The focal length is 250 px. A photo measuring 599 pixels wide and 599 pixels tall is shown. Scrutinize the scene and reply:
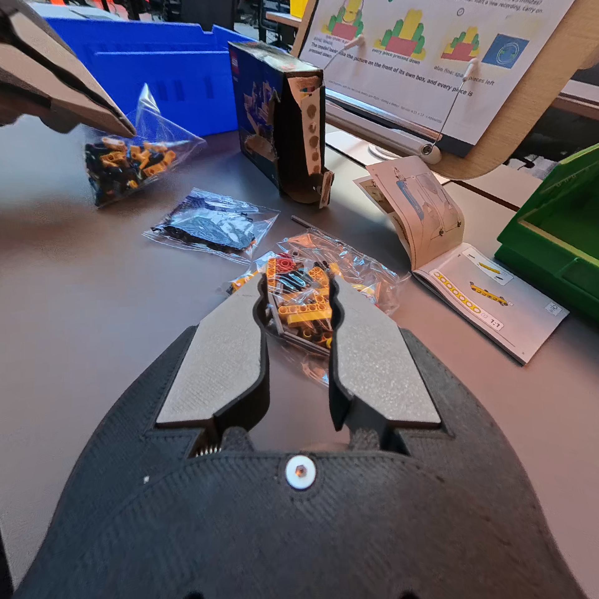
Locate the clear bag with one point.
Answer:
(324, 291)

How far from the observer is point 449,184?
1.339ft

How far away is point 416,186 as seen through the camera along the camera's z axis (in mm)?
270

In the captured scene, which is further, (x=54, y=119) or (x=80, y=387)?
(x=54, y=119)

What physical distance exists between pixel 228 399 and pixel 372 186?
0.279 m

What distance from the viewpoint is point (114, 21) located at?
39.8cm

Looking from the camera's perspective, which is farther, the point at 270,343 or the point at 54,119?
the point at 54,119

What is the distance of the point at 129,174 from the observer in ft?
0.905

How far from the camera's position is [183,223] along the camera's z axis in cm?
26.5

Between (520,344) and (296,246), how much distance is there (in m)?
0.217

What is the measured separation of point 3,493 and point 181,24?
680 millimetres

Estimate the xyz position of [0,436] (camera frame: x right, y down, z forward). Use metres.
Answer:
(-0.167, 0.077, 0.140)

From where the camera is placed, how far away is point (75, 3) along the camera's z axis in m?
4.184

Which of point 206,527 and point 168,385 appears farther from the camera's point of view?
point 168,385

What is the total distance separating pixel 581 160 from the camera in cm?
26.2

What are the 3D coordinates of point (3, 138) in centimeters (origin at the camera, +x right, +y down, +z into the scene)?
(-39.9, -21.7, 33.8)

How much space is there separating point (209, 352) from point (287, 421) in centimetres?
10.2

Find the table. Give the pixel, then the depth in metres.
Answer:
(81, 308), 0.195 metres

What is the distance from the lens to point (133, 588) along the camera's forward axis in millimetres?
37
